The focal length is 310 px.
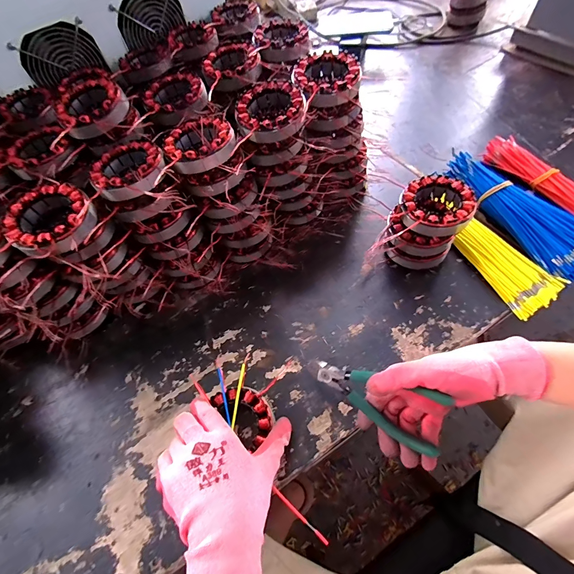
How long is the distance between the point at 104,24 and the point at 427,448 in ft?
2.447

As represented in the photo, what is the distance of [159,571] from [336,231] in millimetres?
467

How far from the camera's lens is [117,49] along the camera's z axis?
52.4cm

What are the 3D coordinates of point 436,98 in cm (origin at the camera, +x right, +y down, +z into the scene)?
(31.8, -40.0, 65.9)

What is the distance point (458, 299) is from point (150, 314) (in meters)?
0.439

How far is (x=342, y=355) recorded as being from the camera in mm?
398

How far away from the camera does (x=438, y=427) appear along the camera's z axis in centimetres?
31.8

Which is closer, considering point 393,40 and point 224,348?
point 224,348

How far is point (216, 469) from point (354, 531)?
0.673m

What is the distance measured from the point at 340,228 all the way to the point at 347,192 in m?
0.063

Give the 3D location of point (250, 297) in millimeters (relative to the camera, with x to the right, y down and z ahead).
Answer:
(-54, 16, 465)

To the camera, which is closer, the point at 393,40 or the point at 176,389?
the point at 176,389

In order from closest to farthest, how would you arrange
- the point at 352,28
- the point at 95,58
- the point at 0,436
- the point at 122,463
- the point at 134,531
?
the point at 134,531 → the point at 122,463 → the point at 0,436 → the point at 95,58 → the point at 352,28

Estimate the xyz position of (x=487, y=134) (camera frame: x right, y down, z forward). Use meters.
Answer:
(0.372, -0.281, 0.574)

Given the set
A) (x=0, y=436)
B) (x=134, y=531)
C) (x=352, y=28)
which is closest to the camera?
(x=134, y=531)

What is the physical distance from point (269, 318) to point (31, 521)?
345mm

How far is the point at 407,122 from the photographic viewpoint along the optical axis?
0.616 meters

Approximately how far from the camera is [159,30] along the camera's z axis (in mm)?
541

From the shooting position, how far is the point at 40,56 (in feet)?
1.571

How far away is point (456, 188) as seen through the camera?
0.395 meters

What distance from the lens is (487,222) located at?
475mm

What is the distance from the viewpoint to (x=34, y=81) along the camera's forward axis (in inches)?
19.40
